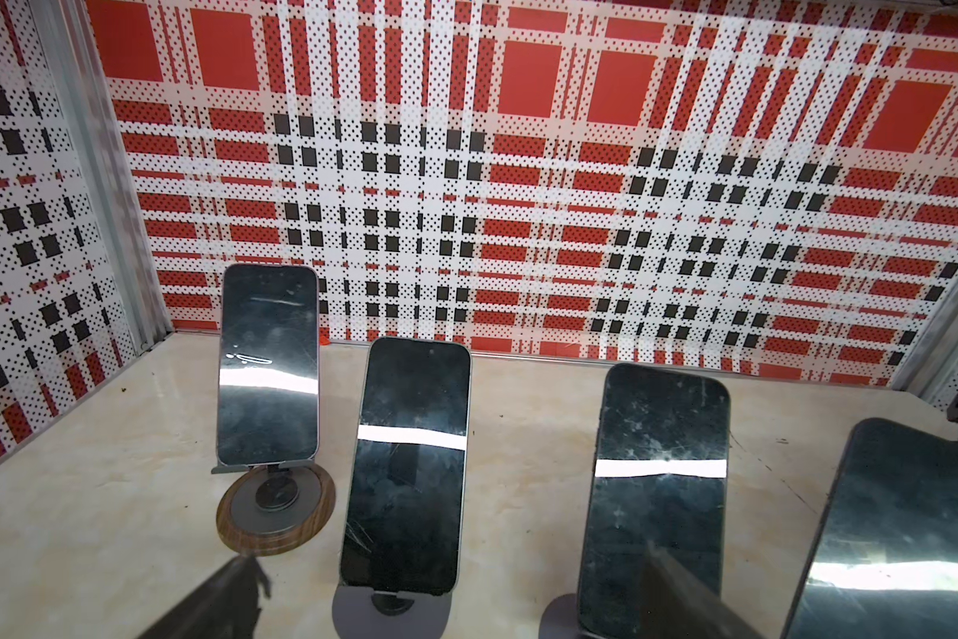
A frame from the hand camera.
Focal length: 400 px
Prompt: For a two-finger grasp, how wide is the phone near (407, 486)?
a. 1.6 inches
b. 4.5 inches
c. 2.7 inches
Response: c

Prompt: I'd like the distance from the camera to the phone near (407, 486).
a. 9.7 inches
b. 37.4 inches
c. 19.0 inches
Response: a

Prompt: depth of the grey round-based stand near (391, 629)
a. 10.5 inches
b. 22.9 inches
c. 49.7 inches
Response: a

